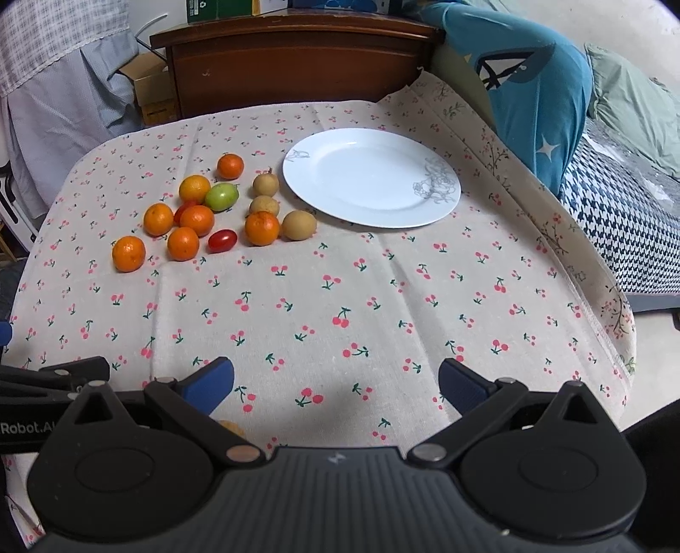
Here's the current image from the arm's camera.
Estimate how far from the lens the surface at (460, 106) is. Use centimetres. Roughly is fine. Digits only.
36
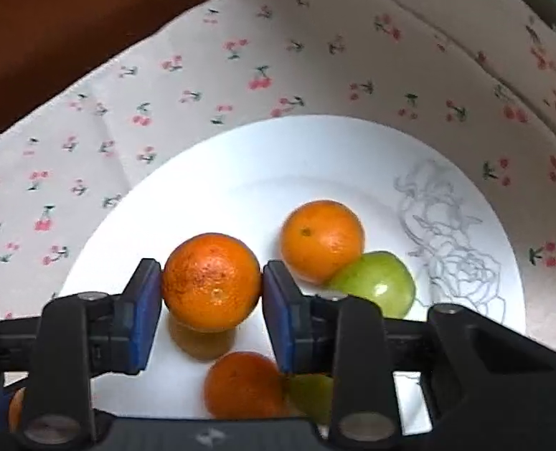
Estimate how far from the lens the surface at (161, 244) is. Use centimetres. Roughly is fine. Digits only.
26
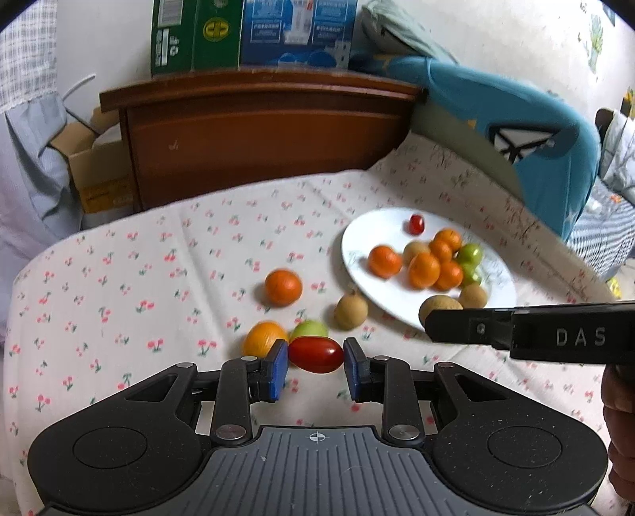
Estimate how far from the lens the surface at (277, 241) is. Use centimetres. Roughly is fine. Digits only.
32
